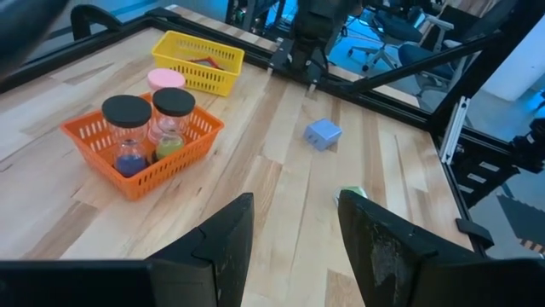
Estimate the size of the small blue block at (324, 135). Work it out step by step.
Actual size ≈ 5.0 cm
Opposite edges: (313, 123), (332, 143)
Apparent size = sqrt((332 - 313)^2 + (143 - 123)^2) = 28 px
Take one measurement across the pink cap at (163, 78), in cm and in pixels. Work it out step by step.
Actual size ≈ 4.1 cm
Opposite edges: (148, 80), (183, 77)
Apparent size = sqrt((183 - 148)^2 + (80 - 77)^2) = 35 px
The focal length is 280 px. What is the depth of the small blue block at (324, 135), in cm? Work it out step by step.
Distance = focal length * actual size / apparent size = 280 * 5.0 / 28 = 50.0 cm
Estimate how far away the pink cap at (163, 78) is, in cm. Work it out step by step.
Distance = focal length * actual size / apparent size = 280 * 4.1 / 35 = 32.8 cm
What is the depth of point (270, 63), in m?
0.64
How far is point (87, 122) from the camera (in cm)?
31.5
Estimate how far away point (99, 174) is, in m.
0.33
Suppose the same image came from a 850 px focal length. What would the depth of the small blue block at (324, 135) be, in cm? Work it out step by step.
Distance = focal length * actual size / apparent size = 850 * 5.0 / 28 = 151.8 cm
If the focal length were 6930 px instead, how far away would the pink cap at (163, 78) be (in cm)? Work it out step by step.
Distance = focal length * actual size / apparent size = 6930 * 4.1 / 35 = 811.8 cm
